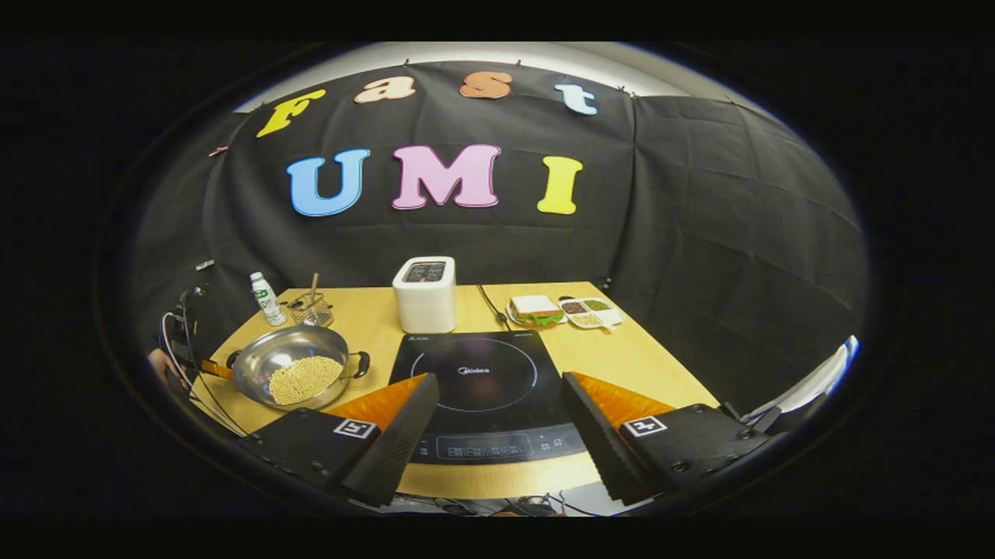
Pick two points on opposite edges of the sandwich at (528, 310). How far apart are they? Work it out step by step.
Actual size ≈ 12.3 cm
Edges: (510, 310), (562, 310)
Apparent size = 562 − 510 = 52 px
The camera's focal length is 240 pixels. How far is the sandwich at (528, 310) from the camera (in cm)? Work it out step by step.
Depth = focal length × actual size / apparent size = 240 × 12.3 / 52 = 56.8 cm
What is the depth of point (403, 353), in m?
0.397
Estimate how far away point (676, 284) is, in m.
0.752
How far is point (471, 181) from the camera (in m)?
0.683
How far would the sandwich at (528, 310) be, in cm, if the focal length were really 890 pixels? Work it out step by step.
Depth = focal length × actual size / apparent size = 890 × 12.3 / 52 = 210.5 cm
